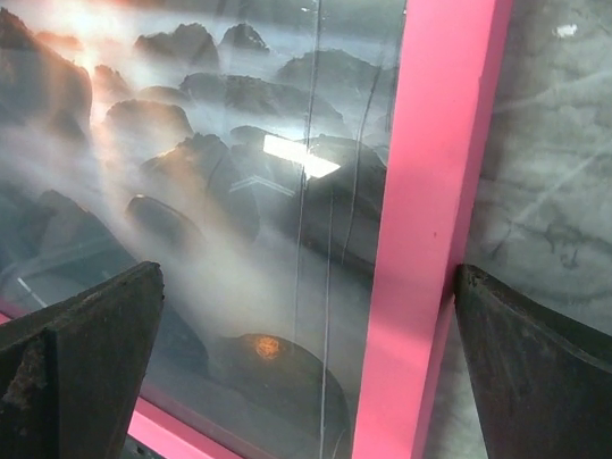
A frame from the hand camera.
what is distance of the surface at (164, 81) to the camera
A rough figure will do.
=> 184 mm
what is distance of the surface at (503, 414) to the camera
A rough figure will do.
=> 106 mm
what is distance of the surface at (293, 5) to the camera
A rough figure will do.
=> 144 mm
what is distance of the surface at (475, 448) to the camera
A rough figure will do.
=> 172 mm
what is distance of the surface at (301, 242) to the camera
A rough figure will do.
=> 174 mm
